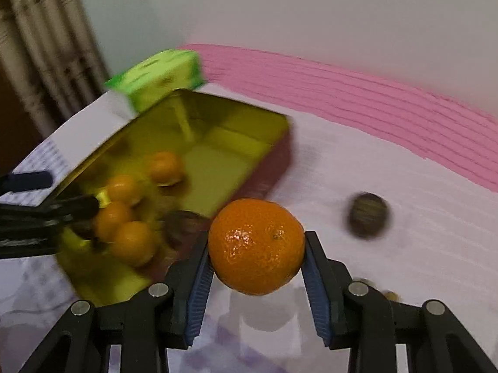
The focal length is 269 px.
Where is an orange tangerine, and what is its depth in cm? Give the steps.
Location: (254, 231)
Edges: (207, 239), (304, 255)
Size in the image = √((304 - 207)² + (255 - 239)²) = 98 px
True size ≈ 3.9 cm
Depth = focal length · true size / size in the image = 269 · 3.9 / 98 = 10.7 cm
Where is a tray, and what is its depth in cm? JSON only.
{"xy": [241, 118], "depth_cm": 29.5}
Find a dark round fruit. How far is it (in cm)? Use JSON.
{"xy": [368, 214], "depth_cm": 19.8}
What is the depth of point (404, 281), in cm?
17.4
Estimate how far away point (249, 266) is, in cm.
9.5
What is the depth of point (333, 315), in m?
0.068
